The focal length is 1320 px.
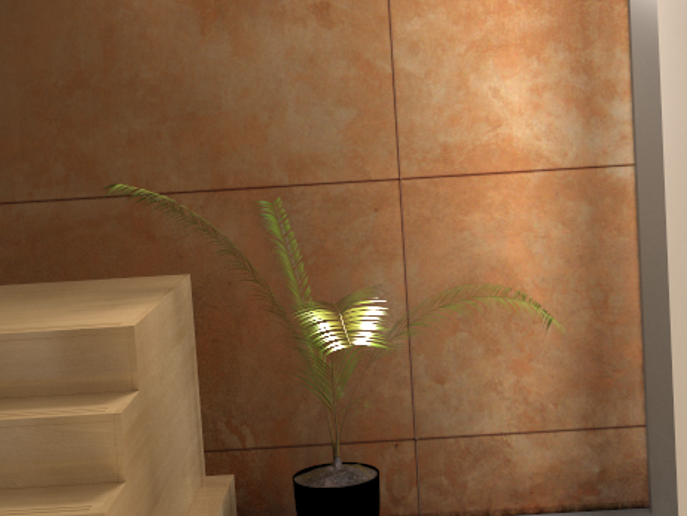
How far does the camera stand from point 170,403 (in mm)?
4082

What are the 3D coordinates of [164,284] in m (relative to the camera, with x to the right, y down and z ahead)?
(-0.59, 0.09, 4.37)

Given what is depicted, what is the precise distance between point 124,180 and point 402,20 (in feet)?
3.62

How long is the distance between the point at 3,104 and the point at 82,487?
1.68m

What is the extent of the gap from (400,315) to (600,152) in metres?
0.89

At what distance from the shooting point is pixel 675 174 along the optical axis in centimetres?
279

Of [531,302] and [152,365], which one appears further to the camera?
[531,302]

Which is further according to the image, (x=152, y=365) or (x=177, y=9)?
(x=177, y=9)

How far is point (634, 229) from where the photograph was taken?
453cm

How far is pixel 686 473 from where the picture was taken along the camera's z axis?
289cm

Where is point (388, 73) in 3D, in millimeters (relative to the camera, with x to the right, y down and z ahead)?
(155, -631, 4488)

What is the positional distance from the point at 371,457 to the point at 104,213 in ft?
4.13

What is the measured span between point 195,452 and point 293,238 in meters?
0.80

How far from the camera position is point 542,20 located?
14.6 feet

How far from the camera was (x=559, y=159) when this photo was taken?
4.50 metres

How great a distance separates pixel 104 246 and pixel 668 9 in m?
2.44

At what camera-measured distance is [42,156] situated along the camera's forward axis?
4.57 metres

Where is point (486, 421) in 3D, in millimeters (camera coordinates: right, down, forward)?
(504, 572, 4629)

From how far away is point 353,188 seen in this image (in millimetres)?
4540

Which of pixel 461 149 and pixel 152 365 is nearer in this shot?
pixel 152 365

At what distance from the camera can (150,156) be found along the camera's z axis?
4.55 meters
